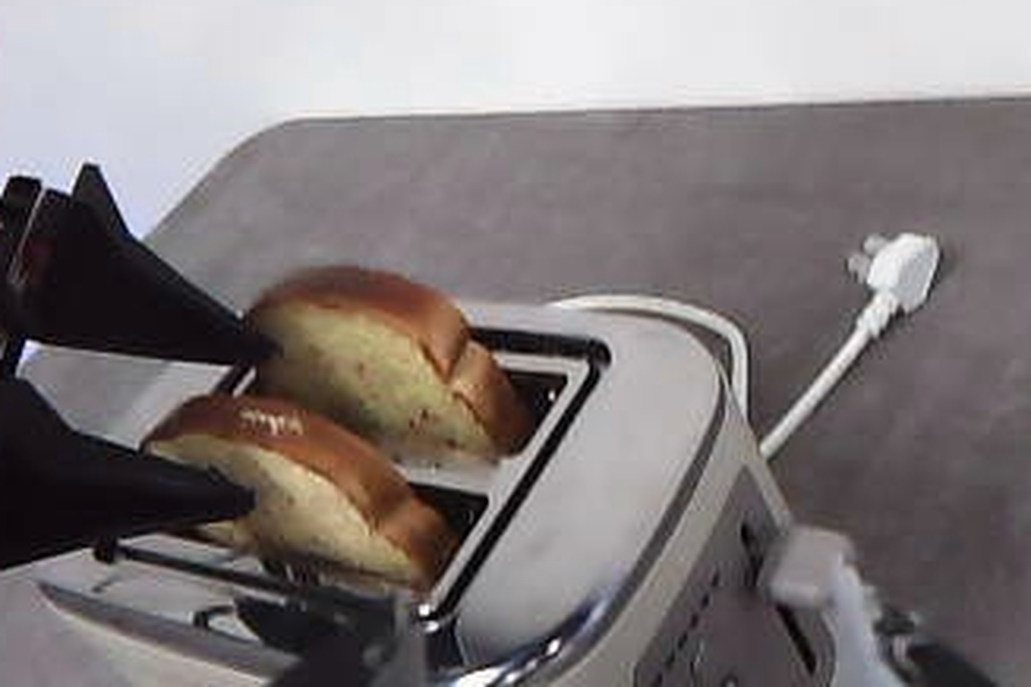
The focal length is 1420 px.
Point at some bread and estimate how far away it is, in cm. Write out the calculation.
Pixel: (335, 502)
Edges: (146, 441), (449, 527)
Apparent span = √((449 − 146)² + (527 − 441)²) = 315 px
Physical span ≈ 10.4 cm
Depth = focal length × physical span ÷ apparent span = 1420 × 10.4 ÷ 315 = 46.9 cm
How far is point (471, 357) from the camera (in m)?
0.48
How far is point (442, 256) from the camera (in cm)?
90.1
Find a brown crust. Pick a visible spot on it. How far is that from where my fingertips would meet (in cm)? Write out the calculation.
Where the fingertips would meet: pixel (635, 629), depth ≈ 13.4 cm
Brown crust: pixel (272, 423), depth ≈ 44.3 cm
Forward = object depth − fingertip depth = 44.3 − 13.4 = 30.9 cm
Right of the fingertips ≈ -11.3 cm
Down from the fingertips ≈ -0.4 cm
Distance = √(forward² + right² + down²) = √(30.9² + (-11.3)² + (-0.4)²) = 32.9 cm
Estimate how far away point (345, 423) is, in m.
0.52
